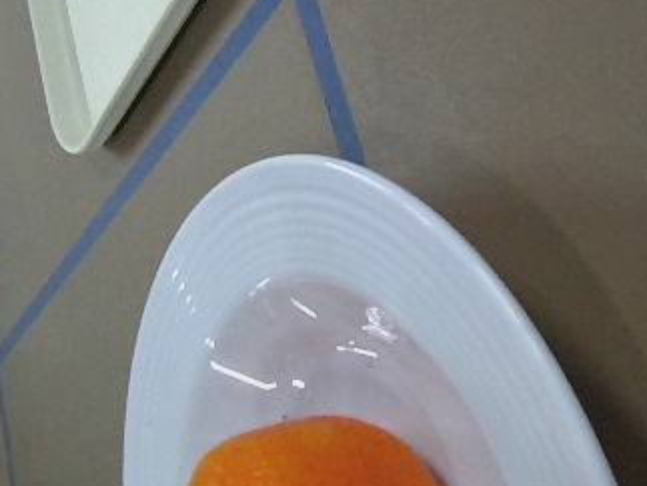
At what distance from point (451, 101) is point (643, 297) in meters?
0.072

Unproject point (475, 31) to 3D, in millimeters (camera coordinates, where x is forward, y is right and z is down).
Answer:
(218, 36, -51)

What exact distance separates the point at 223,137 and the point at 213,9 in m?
0.046

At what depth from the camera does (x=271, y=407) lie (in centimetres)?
27.7

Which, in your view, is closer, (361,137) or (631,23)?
(631,23)

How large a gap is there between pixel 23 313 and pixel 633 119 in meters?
0.436

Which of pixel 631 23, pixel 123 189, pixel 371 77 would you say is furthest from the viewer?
pixel 123 189

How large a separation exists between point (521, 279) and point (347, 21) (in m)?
0.096

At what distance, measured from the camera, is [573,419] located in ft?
0.489

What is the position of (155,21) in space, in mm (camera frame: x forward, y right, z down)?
(333, -60, -79)

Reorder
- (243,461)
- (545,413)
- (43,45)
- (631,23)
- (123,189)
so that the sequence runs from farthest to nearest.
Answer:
(43,45) > (123,189) > (243,461) > (631,23) > (545,413)

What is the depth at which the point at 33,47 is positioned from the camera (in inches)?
19.80

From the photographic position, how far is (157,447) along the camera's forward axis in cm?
30.7

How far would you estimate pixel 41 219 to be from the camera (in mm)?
507

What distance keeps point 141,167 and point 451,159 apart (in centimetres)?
19.5

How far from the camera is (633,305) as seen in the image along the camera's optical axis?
0.183 m

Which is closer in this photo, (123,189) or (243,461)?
(243,461)

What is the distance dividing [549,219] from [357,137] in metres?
0.076

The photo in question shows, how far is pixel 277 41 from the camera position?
11.56 inches

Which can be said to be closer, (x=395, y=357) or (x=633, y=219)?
(x=633, y=219)

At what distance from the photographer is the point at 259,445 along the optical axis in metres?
0.215

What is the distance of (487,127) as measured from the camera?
21.6cm

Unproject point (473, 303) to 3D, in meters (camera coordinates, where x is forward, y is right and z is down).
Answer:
(0.169, 0.028, 0.011)
